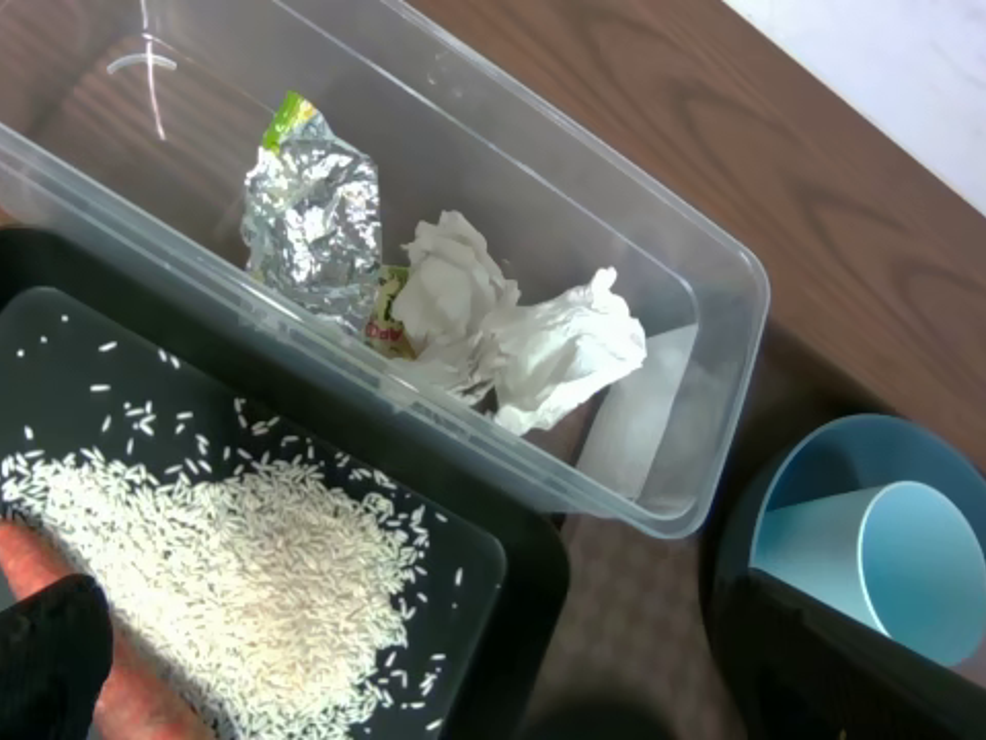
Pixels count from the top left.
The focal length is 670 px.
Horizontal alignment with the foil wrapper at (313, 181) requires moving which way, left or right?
left
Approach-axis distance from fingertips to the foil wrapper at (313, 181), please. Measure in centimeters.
22.1
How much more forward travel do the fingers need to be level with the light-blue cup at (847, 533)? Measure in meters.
0.154
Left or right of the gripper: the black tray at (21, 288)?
left
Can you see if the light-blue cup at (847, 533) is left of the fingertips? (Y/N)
N.
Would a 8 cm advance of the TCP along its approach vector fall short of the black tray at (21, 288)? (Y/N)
Y.
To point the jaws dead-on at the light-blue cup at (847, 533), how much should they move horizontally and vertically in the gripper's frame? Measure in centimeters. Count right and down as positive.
[18.9, 11.5]
